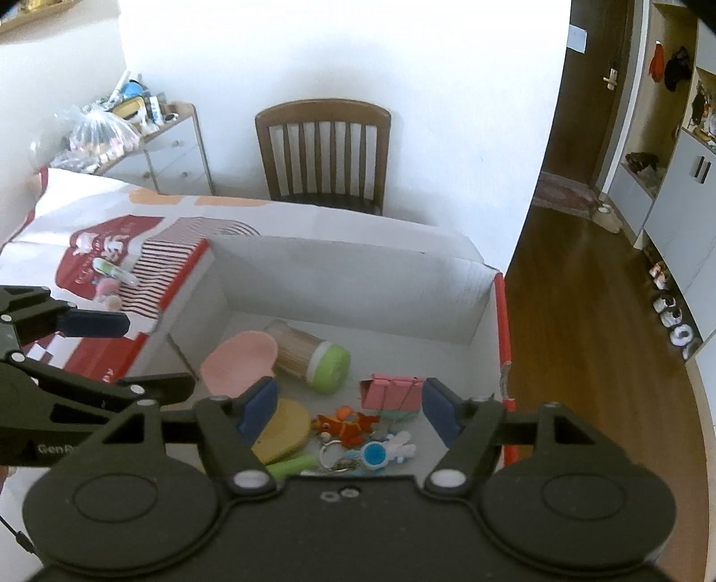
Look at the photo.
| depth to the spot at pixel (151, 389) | 142 millimeters |
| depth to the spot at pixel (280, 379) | 311 millimeters |
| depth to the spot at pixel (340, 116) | 952 millimeters |
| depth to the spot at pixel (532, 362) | 1186 millimeters |
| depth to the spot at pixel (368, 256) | 285 millimeters |
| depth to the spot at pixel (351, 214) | 502 millimeters |
